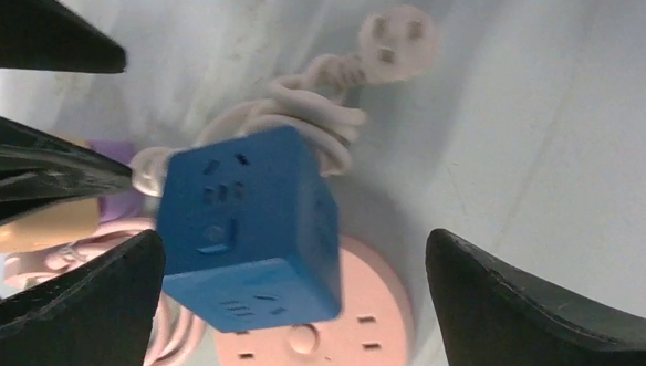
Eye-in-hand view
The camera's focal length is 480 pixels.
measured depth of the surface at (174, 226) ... 0.173 m
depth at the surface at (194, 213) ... 0.173 m
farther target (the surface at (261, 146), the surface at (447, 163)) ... the surface at (447, 163)
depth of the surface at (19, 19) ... 0.181 m
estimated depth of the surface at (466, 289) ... 0.115 m
